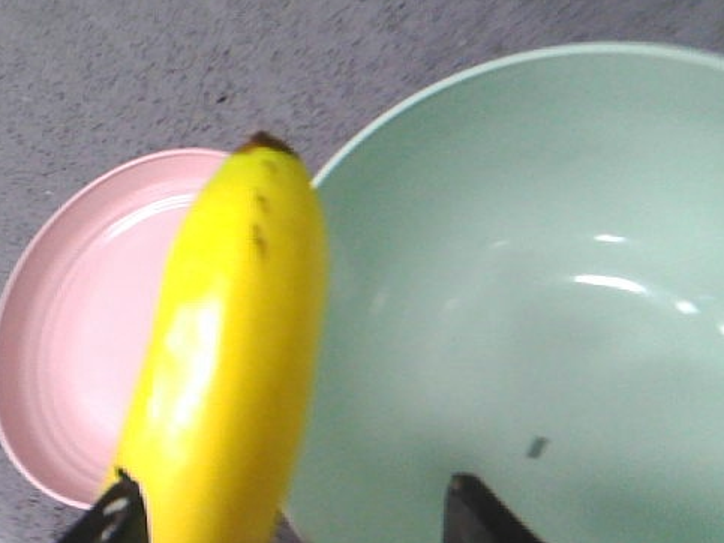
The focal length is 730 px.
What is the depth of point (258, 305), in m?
0.154
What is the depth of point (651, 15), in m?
0.343
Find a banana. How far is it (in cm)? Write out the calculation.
Location: (210, 438)
Endpoints: (132, 400), (297, 446)
Size in pixels = sqrt((297 - 132)**2 + (446 - 400)**2) = 171 px
Actual size ~ 3.9 cm
Depth = focal length * actual size / size in pixels = 730 * 3.9 / 171 = 16.6 cm
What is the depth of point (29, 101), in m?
0.521
